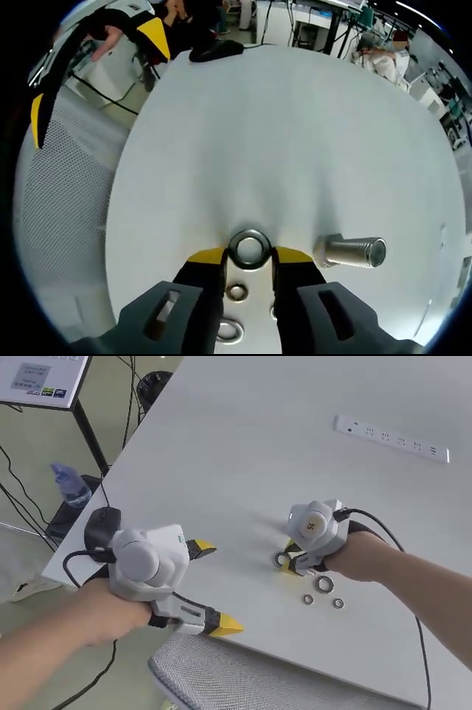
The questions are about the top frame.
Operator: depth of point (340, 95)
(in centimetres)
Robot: 18.6cm
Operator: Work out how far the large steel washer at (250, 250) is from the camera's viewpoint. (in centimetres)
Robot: 11.9cm
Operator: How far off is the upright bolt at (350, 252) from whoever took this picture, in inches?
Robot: 2.9in
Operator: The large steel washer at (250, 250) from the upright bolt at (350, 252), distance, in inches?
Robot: 3.1in
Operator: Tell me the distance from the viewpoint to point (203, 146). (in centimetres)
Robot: 15.6cm
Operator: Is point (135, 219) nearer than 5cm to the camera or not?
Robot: no
